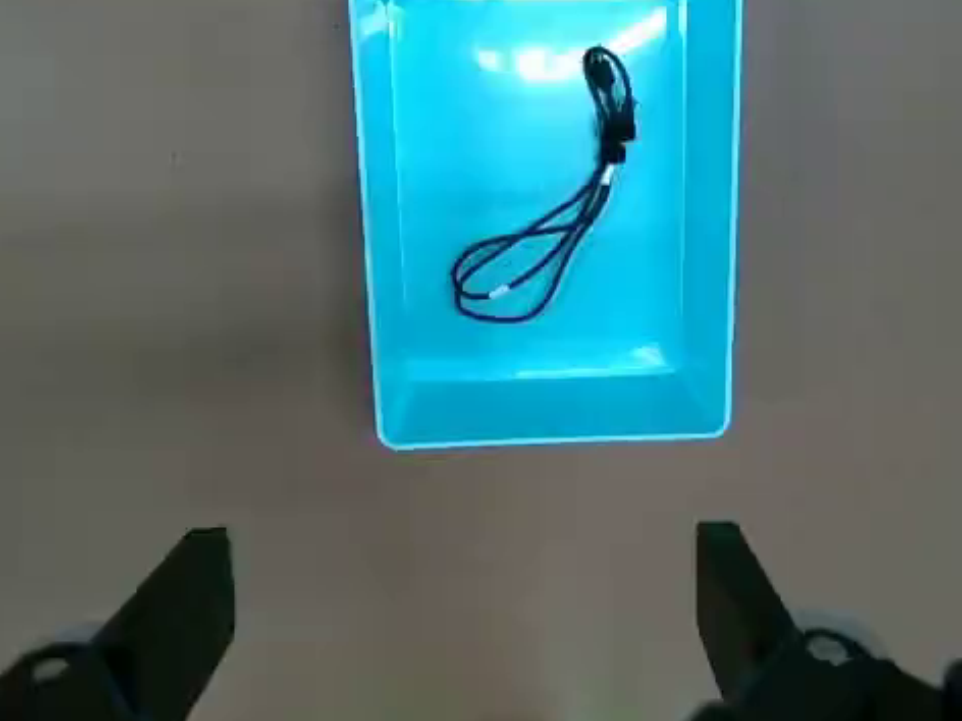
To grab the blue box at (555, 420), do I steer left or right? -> Right
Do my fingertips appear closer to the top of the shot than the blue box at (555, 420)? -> No
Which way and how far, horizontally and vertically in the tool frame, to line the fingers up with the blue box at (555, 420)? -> Right 3.7 cm; down 11.4 cm
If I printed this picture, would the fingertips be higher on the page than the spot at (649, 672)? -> Yes
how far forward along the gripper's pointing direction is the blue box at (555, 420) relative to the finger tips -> 40.6 cm
